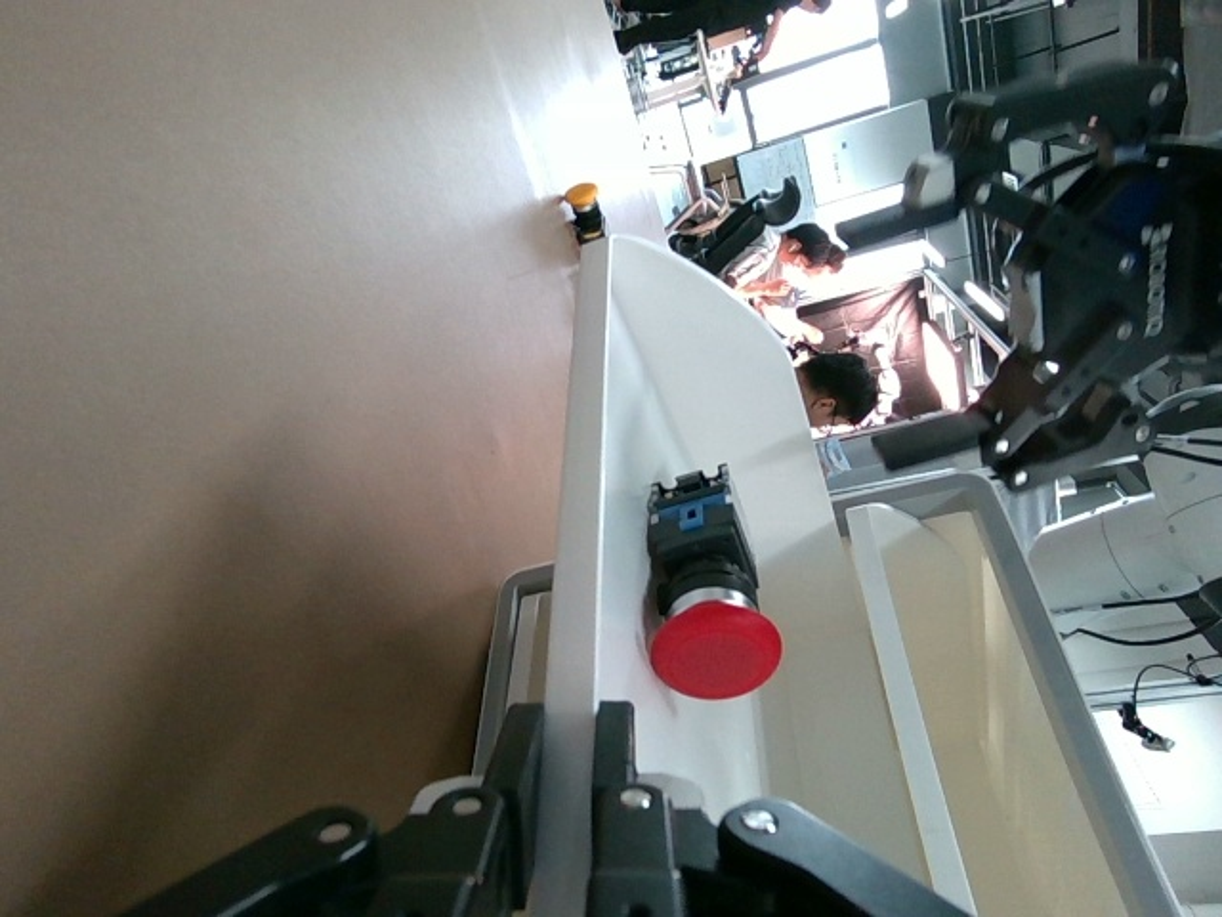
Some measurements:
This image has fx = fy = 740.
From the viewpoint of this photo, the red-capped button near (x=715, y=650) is 8.5 inches away.
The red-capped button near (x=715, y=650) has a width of 1.5 inches.
